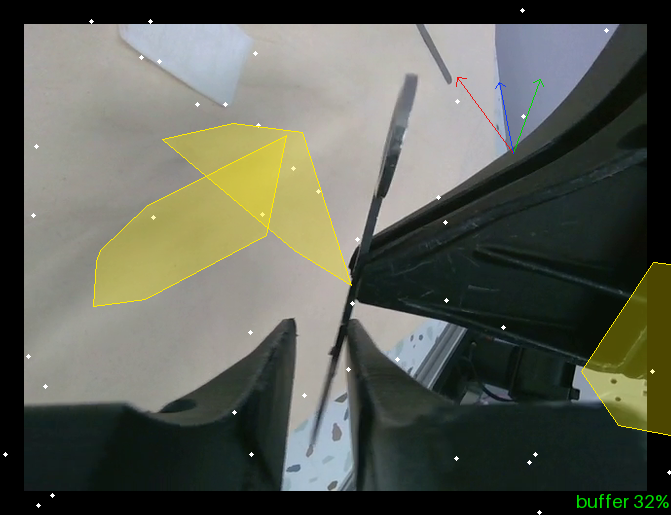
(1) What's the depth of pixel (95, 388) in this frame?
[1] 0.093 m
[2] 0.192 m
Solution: [2]
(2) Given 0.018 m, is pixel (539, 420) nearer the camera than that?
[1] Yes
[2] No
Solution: [2]
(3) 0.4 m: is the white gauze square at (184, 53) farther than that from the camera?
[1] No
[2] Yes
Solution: [1]
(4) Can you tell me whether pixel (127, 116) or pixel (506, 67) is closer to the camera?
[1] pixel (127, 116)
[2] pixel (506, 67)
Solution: [1]
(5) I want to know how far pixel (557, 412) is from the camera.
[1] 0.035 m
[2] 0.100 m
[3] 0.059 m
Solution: [1]
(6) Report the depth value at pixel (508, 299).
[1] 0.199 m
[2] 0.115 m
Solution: [2]
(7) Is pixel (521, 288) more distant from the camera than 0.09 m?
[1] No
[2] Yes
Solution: [2]
